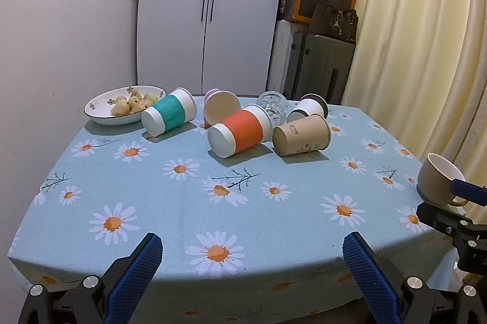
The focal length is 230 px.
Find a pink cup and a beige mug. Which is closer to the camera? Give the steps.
Pink cup: pixel (220, 107), depth ~ 43.0 cm
Beige mug: pixel (438, 180), depth ~ 30.5 cm
Comparison: 30.5 < 43.0
Closer: beige mug
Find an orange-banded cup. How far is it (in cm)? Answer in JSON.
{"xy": [240, 130], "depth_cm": 34.7}
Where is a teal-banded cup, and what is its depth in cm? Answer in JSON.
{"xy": [169, 111], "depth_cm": 38.2}
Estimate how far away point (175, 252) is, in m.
0.22
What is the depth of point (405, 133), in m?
0.99
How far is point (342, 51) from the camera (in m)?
1.14
